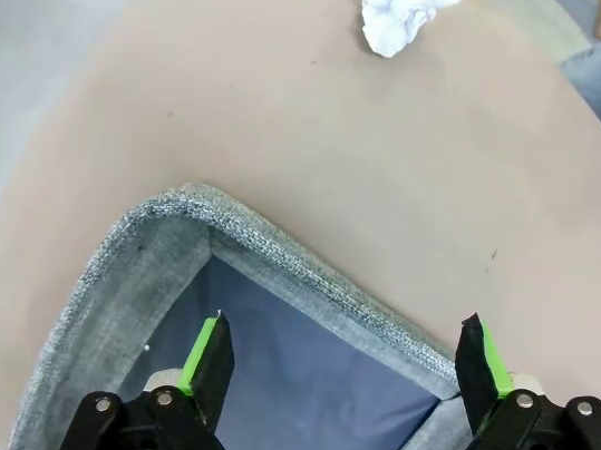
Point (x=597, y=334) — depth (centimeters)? 31.3 centimeters
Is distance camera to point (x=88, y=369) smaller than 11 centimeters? no
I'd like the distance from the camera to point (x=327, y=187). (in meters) 0.259 meters
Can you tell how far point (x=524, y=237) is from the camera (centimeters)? 28.7 centimeters
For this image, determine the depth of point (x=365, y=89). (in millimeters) 257 millimeters
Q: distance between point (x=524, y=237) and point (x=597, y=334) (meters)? 0.153 meters
